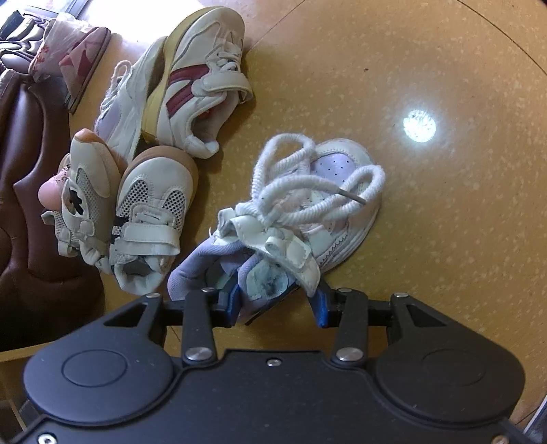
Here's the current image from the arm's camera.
| far object the point at (363, 157) vs the point at (207, 197) | point at (207, 197) |
| measured depth of the point at (129, 210) (millimetres) | 201 |
| distance from the point at (323, 261) to the point at (129, 210) (millimetres) | 171 |
